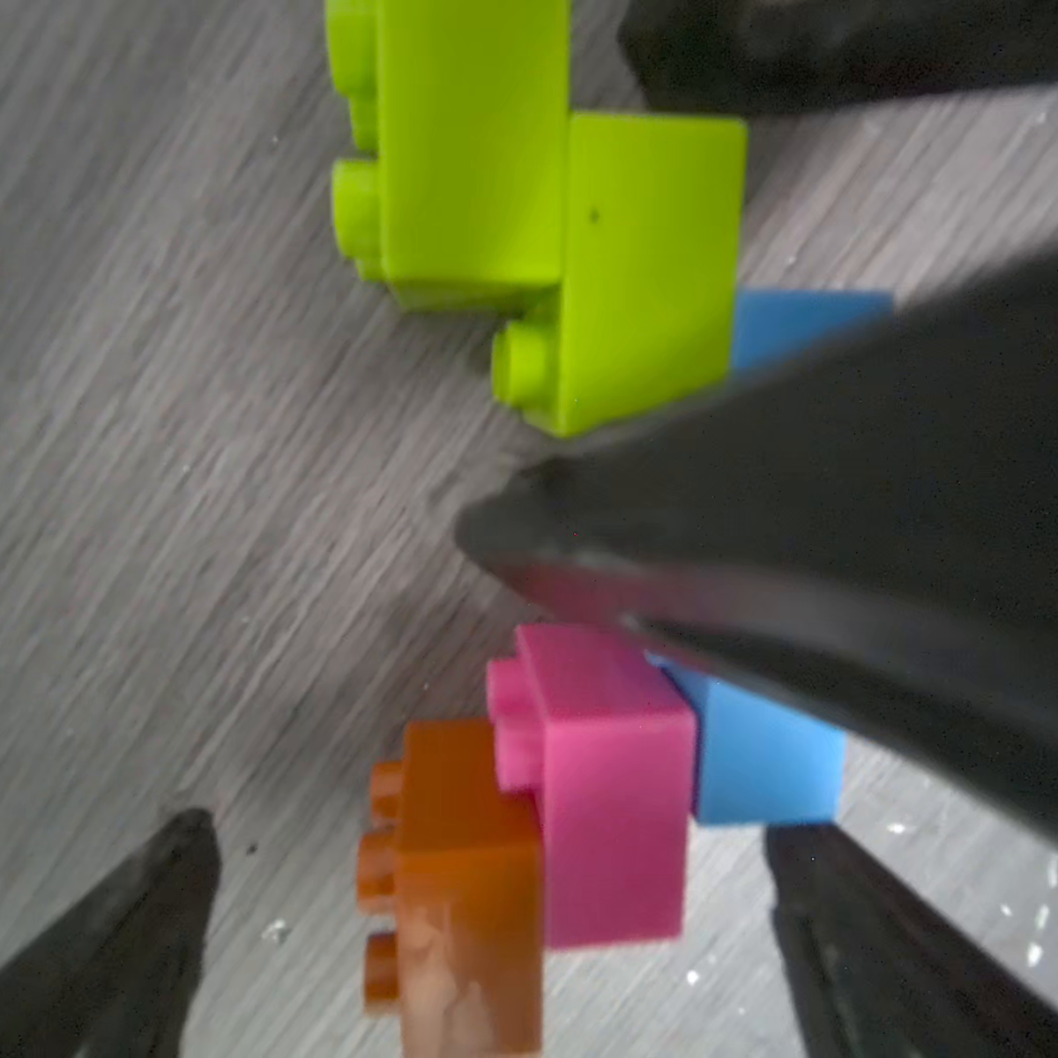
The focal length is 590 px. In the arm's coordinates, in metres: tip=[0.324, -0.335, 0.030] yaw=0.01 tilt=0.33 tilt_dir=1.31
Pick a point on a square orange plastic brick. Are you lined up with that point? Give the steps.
Square orange plastic brick: at (465, 878)
Going straight down, the gripper lands at: (481, 847)
Gap right in the image ≈ -0.004 m
Gap up in the image ≈ 0.012 m (measured in the arm's xy plane; from this camera angle, the point appears below the landing spot)
Image right, in the arm's axes = (cos(yaw), sin(yaw)) = (cos(0.01), sin(0.01)) = (1.000, 0.010)
Image up, in the arm's axes = (-sin(yaw), cos(yaw)) = (-0.010, 1.000)
Move = gap right × image right + gap up × image up = -0.004 × (1.000, 0.010) + 0.012 × (-0.010, 1.000) = (-0.004, 0.012) m
New position = tip + move = (0.324, -0.335) + (-0.004, 0.012) = (0.320, -0.323) m
Length of the move = √((-0.004)² + 0.012²) = 0.013 m
Lined up (within 0.02 m)? 0.013 < 0.02, so yes
